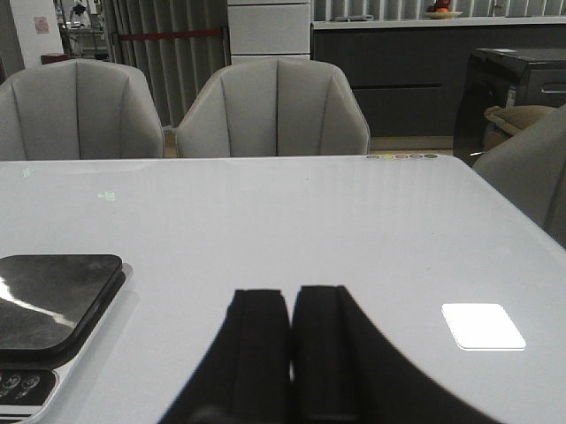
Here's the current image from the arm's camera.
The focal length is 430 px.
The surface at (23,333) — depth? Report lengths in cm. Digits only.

34.7

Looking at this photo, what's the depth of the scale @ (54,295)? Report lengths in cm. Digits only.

39.2

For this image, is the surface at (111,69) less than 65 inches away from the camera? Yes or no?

Yes.

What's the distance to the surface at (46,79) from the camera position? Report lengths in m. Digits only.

1.129

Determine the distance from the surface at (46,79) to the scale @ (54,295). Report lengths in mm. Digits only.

929

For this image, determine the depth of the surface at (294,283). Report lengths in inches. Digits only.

18.4

